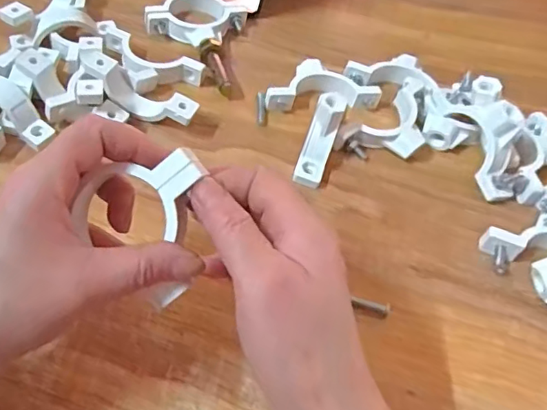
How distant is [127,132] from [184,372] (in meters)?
0.14

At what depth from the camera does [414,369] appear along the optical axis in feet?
1.06

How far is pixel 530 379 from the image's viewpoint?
0.34 meters

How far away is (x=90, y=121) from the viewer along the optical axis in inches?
8.51

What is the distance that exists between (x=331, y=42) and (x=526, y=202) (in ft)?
0.66

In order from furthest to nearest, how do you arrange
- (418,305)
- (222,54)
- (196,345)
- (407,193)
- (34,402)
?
(222,54), (407,193), (418,305), (196,345), (34,402)

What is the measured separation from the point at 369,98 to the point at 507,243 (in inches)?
5.49

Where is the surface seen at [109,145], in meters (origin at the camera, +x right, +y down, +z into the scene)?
(-0.071, -0.026, 0.223)

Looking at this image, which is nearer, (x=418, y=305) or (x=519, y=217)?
(x=418, y=305)

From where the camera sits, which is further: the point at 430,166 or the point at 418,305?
the point at 430,166

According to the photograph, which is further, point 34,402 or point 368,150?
point 368,150

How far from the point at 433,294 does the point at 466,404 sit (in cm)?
6.2

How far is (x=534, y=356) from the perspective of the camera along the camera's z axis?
0.35 meters

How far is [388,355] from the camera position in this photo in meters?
0.33

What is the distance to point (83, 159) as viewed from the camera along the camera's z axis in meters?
0.22

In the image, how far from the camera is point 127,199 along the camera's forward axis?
260 mm

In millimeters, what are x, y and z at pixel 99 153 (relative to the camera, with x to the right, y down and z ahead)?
(-75, -22, 222)

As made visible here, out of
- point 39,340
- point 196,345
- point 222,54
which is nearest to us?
point 39,340

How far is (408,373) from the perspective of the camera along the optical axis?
1.058 ft

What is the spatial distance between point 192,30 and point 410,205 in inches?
8.71

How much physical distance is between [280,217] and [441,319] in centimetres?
15.8

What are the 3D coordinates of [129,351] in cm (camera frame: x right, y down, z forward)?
(-7.9, 7.8, 29.3)

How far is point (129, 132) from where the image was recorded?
22.8 cm
